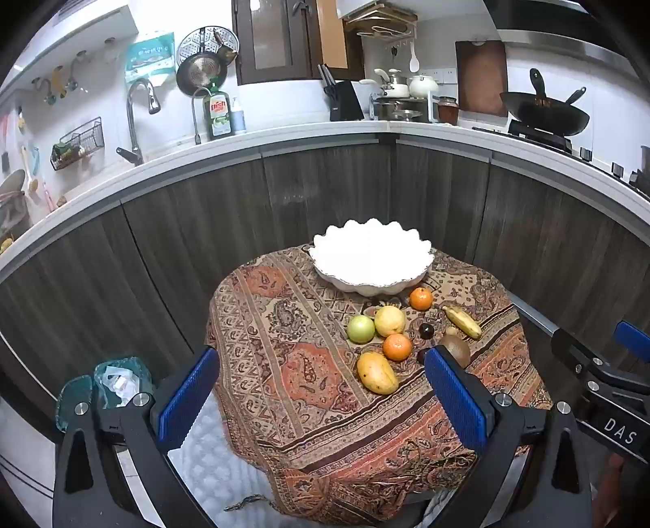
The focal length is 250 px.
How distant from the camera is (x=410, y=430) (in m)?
0.28

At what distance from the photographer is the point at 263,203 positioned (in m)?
0.67

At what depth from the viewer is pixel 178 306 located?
0.69 m

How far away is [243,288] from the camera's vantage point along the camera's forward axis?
1.872 ft

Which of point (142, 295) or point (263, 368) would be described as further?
point (142, 295)

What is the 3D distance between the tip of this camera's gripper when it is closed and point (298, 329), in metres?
0.34

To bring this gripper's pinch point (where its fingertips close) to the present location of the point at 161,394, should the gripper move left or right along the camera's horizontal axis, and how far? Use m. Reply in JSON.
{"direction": "left", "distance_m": 0.056}

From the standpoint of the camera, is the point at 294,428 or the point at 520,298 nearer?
the point at 294,428

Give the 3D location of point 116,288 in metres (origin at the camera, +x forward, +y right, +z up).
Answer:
(0.554, -0.608, -0.039)

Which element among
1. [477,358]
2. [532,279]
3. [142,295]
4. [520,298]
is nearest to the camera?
[477,358]

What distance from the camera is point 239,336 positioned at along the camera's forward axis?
444mm

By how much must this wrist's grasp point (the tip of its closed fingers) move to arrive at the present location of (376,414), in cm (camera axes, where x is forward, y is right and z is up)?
(17.8, 7.7, -16.0)

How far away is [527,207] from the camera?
0.42 meters

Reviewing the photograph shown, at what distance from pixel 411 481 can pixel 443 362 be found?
0.26 m

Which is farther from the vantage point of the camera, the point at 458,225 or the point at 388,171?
the point at 388,171

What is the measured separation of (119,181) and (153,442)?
2.115 feet

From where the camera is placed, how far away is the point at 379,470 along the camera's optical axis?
0.24 metres

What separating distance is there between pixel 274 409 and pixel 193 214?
1.717 feet

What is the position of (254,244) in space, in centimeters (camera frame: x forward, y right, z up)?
(72.2, -20.2, 9.2)

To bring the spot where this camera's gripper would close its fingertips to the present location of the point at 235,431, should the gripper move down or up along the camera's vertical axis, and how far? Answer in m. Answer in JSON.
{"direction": "down", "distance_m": 0.168}

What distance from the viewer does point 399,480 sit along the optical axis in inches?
8.83

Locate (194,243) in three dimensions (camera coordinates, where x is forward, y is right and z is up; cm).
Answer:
(62.8, -35.6, 9.0)

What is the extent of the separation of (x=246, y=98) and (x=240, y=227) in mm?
732

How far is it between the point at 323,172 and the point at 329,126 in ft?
0.47

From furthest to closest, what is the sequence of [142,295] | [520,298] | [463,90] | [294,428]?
[463,90]
[142,295]
[520,298]
[294,428]

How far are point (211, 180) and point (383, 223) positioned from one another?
2.080 feet

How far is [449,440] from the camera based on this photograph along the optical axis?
0.26m
